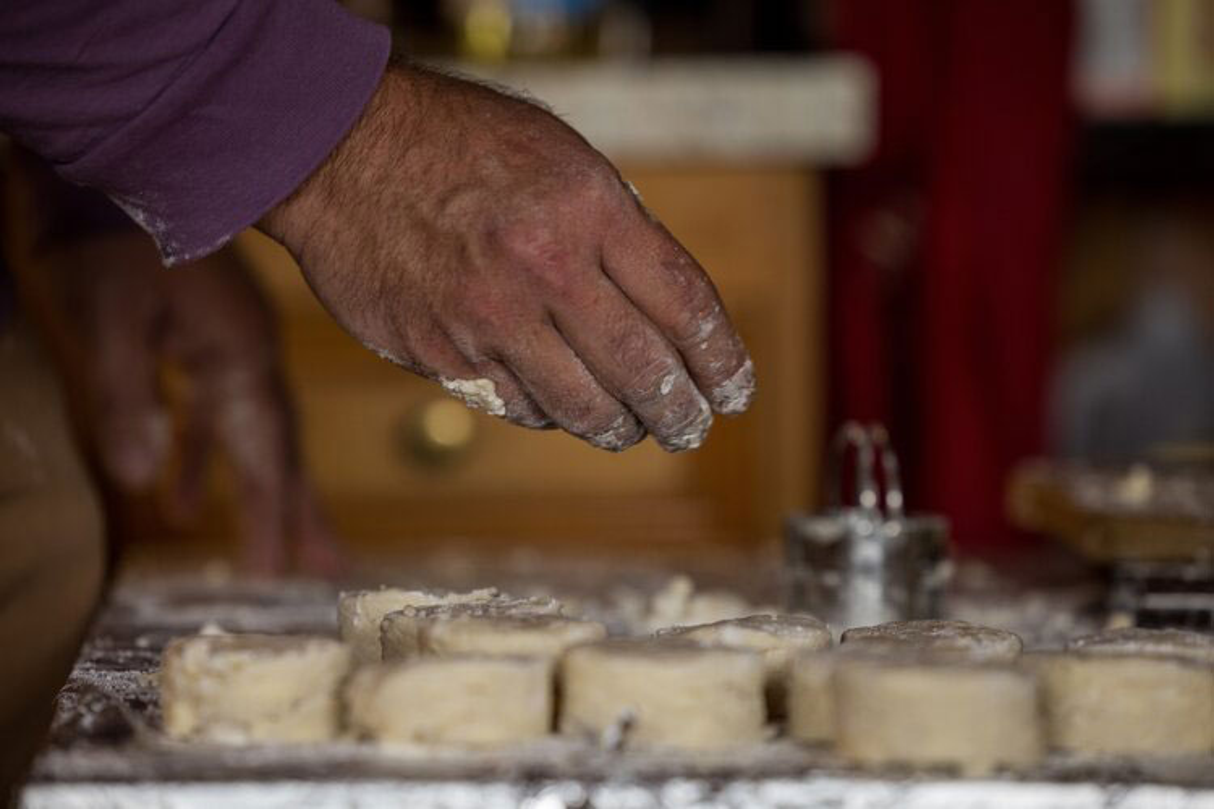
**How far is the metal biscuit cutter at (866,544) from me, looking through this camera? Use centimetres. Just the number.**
107.7

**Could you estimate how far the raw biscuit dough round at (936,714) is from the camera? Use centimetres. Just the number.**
80.6

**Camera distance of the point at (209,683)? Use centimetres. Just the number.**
82.9

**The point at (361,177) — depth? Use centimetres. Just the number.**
91.9

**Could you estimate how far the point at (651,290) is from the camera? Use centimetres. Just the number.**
91.5

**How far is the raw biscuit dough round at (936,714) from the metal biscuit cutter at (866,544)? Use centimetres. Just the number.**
27.4

